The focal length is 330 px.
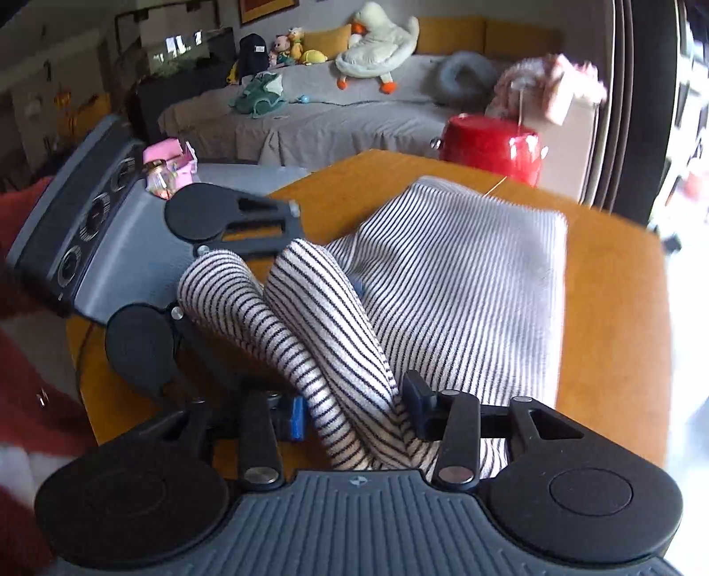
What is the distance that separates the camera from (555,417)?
0.245 feet

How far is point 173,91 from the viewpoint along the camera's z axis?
6.270 ft

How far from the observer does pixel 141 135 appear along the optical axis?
1.96 meters

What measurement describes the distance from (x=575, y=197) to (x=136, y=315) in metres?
1.08

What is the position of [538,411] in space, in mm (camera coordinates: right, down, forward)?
(52, 32, 82)

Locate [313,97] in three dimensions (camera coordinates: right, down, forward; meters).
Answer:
(-0.281, -1.285, 1.798)

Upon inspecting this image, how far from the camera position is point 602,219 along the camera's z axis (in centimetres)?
36.7

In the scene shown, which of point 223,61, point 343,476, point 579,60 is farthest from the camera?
point 223,61

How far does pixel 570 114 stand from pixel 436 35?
1.10 meters

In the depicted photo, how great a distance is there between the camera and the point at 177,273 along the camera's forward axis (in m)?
0.17

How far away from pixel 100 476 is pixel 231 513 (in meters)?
0.03

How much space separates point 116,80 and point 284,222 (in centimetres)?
304.5

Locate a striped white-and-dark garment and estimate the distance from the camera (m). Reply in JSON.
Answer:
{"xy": [465, 283], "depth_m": 0.233}

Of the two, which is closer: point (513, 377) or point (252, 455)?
point (252, 455)

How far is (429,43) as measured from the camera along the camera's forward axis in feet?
4.40

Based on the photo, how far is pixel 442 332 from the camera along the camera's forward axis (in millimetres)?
202

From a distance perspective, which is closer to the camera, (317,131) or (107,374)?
(107,374)

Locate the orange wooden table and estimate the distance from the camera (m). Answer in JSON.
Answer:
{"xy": [620, 274], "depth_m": 0.278}

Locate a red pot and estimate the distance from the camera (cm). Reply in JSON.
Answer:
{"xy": [491, 146], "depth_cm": 62.7}

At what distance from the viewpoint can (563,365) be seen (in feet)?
0.68
